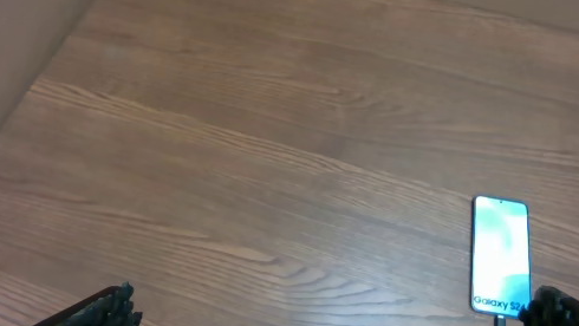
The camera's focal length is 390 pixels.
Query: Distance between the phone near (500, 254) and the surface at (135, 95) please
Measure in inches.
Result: 23.1 inches
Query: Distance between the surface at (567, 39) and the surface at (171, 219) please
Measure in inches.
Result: 28.7 inches
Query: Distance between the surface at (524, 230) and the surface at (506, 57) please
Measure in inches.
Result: 12.2 inches
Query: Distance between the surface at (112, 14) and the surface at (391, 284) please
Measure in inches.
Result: 25.2 inches
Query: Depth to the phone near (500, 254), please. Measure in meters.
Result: 0.490 meters
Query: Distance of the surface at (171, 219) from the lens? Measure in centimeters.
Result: 53.4 centimeters
